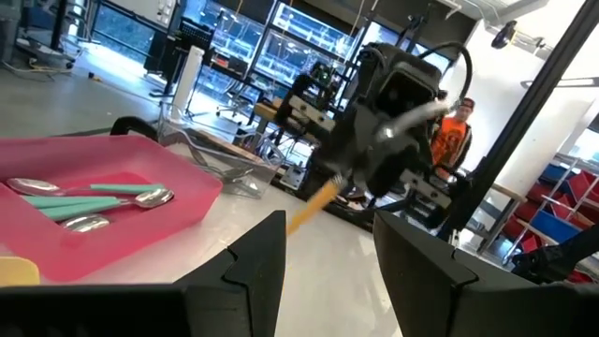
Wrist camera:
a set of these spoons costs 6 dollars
What's the camera depth reading for the spot at [314, 202]? Give it in millimeters. No need to be exact. Reply in plain English. About 224 millimeters from the camera.
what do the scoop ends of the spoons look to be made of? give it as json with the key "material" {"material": "metal"}
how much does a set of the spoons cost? a set of the spoons costs 6 dollars.
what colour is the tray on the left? bright pink
is the camera less than 30 millimeters away from the point at [438, 306]
(yes/no) No.
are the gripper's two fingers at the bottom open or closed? they're open, with a gap between them.
